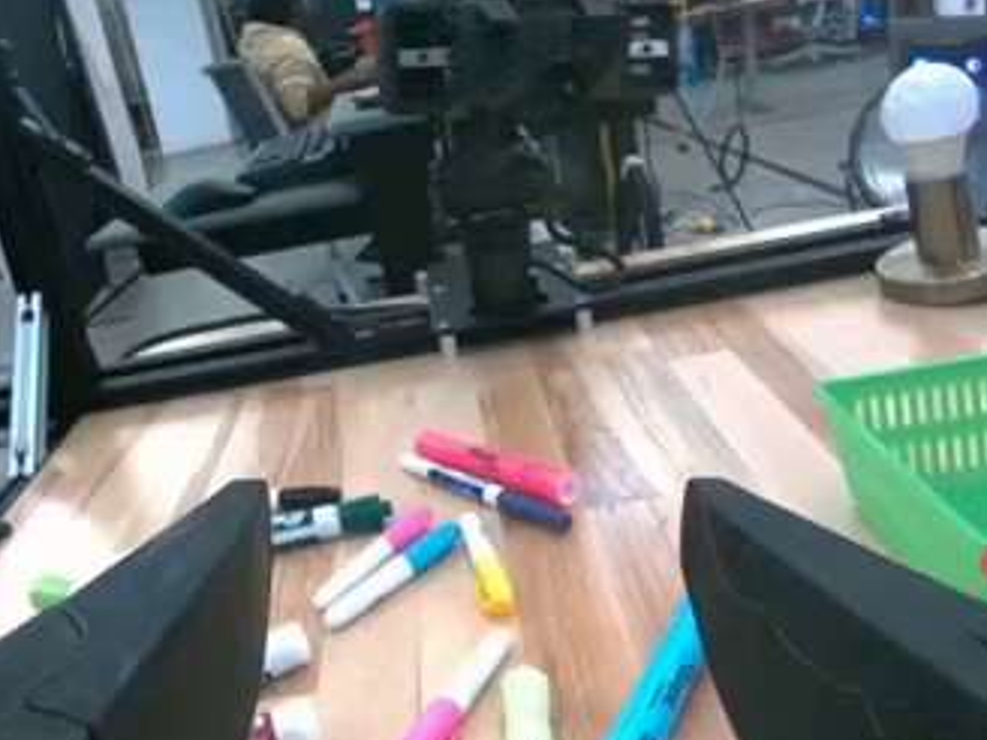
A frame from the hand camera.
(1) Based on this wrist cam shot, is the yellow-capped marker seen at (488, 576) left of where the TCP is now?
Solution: No
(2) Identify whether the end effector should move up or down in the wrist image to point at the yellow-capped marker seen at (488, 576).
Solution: The answer is down.
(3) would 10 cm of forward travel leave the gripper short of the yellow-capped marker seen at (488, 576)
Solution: Yes
